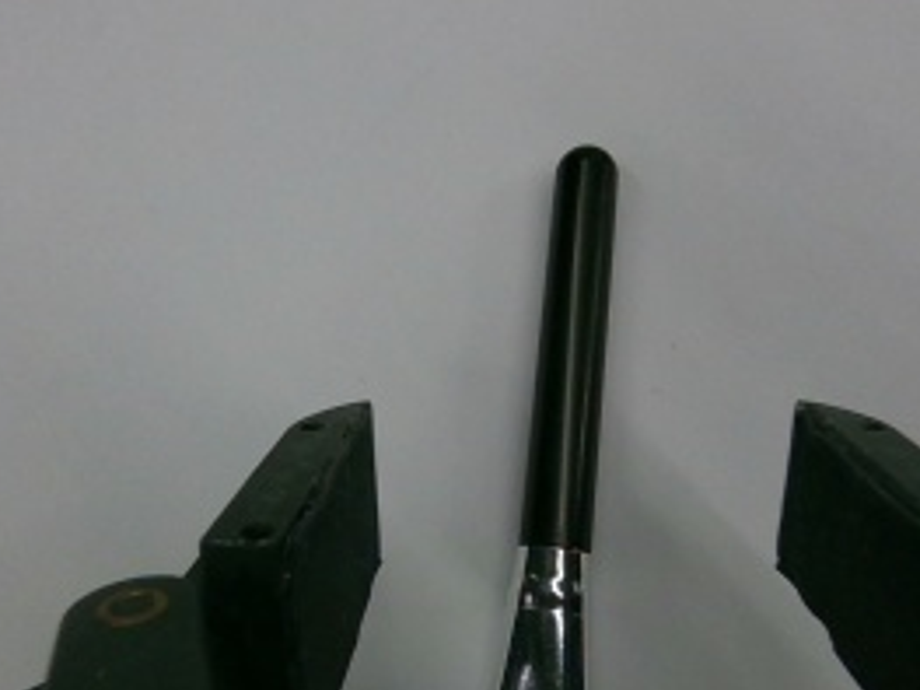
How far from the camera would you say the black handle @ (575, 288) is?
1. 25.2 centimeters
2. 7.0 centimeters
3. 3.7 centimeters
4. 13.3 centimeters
4
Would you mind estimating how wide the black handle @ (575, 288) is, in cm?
1.1 centimeters
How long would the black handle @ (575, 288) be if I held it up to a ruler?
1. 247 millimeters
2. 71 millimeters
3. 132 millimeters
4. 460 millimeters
2
